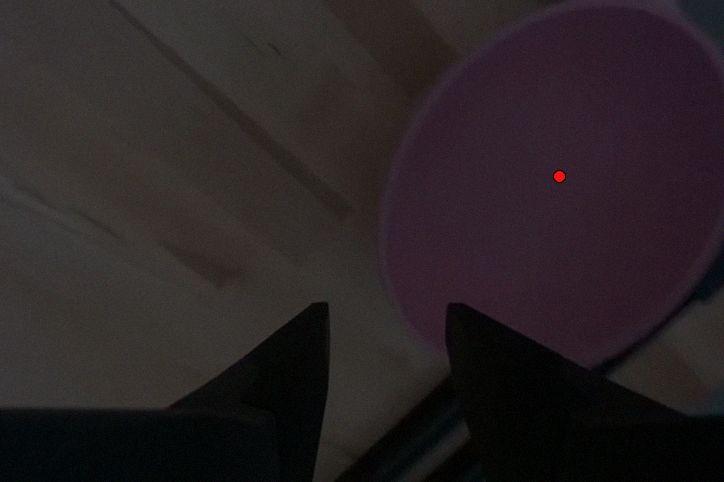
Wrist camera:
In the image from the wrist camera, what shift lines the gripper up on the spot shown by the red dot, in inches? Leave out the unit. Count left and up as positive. [-3.6, +0.6]
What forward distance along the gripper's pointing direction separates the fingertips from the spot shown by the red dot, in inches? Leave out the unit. 4.3
